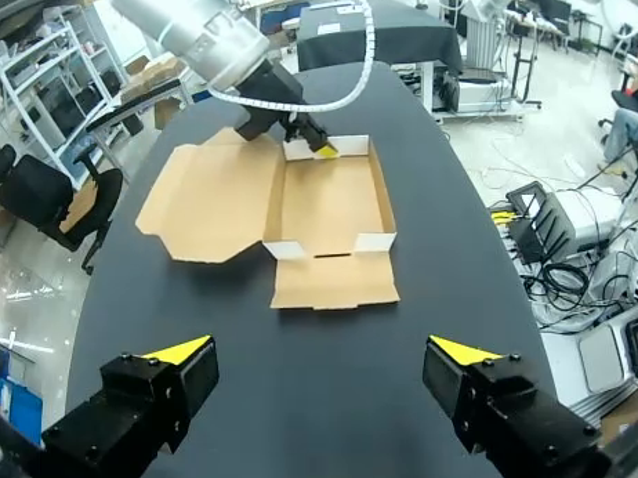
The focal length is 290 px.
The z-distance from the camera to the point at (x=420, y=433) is 22.5cm.
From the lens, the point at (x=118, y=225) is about 51.7cm away.
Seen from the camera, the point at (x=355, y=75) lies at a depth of 68.9cm.
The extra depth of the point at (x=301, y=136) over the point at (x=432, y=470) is 21.2cm.
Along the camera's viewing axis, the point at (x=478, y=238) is 33.9cm out.
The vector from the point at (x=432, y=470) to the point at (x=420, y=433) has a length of 4.5cm.
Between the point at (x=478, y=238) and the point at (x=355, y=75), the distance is 57.3cm.
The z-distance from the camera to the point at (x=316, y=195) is 43.5cm.
